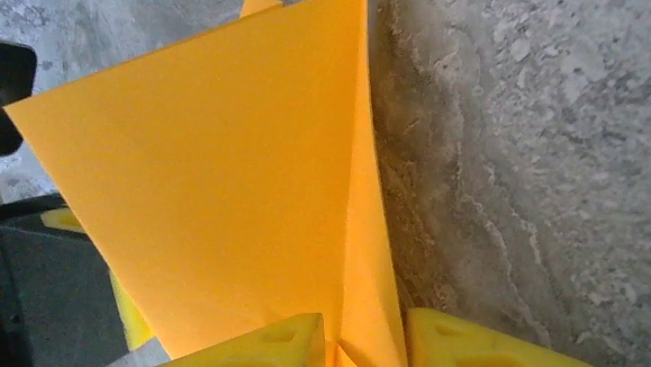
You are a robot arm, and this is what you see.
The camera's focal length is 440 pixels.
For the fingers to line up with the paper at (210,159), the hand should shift 0.040 m left.
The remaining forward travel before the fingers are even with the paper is 0.035 m.
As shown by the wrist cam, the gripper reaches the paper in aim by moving up.
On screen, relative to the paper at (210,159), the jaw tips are lower.
